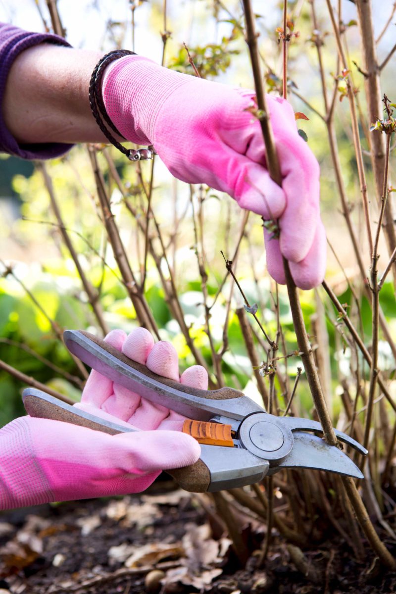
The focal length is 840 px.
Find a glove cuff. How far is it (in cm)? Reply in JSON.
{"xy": [137, 95], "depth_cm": 50.7}
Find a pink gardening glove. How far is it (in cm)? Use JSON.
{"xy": [225, 152], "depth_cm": 46.2}
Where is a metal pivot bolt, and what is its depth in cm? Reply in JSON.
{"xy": [266, 437], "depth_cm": 50.6}
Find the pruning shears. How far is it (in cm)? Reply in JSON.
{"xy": [208, 422], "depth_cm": 51.6}
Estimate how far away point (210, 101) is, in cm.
46.4
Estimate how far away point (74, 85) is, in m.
0.580
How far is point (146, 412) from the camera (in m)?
0.559
